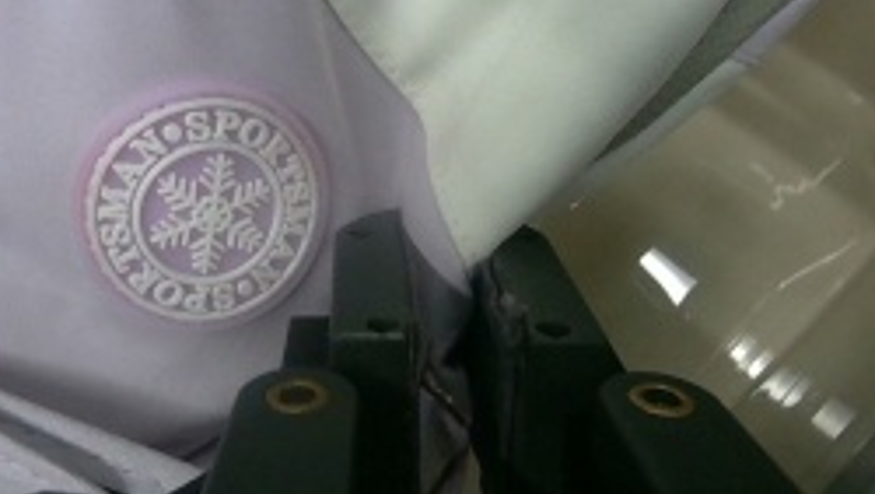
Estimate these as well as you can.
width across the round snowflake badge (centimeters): 2.7
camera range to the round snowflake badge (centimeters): 8.8
